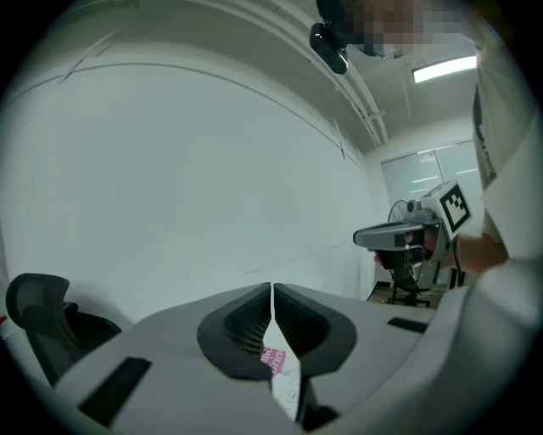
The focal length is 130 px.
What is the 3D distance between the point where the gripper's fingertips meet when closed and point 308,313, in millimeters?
48

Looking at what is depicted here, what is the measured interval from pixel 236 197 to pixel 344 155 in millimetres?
1512

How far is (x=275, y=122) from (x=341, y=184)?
847mm

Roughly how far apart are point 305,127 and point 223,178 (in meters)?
0.881

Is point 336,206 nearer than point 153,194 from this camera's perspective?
No

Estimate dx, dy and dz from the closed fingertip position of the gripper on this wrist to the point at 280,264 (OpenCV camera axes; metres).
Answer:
(0.035, 0.176, 0.494)

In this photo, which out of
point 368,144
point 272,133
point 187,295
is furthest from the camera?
point 368,144

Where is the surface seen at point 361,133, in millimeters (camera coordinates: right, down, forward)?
(1733, -1632, 1918)

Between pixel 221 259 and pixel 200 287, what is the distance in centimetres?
12.9

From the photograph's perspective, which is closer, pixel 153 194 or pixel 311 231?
pixel 153 194

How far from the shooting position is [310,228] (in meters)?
0.776

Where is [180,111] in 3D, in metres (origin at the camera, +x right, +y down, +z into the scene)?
(-0.396, -0.462, 0.388)

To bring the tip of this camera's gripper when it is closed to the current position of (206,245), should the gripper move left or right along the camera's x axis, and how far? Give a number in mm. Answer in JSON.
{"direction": "left", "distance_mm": 241}

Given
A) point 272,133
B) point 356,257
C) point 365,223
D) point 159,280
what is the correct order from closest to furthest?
point 159,280 → point 272,133 → point 356,257 → point 365,223

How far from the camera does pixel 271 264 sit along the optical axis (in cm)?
57.4

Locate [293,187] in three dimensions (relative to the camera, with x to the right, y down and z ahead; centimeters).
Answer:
(13.1, -17.9, 73.0)

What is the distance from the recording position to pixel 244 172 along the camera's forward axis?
0.551 m

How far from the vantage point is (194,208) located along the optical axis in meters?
0.416

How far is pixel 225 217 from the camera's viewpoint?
480 mm

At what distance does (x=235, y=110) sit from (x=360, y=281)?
197.9 centimetres

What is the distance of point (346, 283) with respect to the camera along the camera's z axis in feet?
3.383

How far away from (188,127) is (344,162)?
151.2 cm

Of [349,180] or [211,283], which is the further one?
[349,180]

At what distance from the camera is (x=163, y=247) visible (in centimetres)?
34.0

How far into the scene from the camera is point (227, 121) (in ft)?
1.713

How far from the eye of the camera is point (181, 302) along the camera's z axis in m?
0.343

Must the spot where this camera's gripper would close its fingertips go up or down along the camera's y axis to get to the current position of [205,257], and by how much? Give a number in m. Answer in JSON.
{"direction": "down", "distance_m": 0.086}
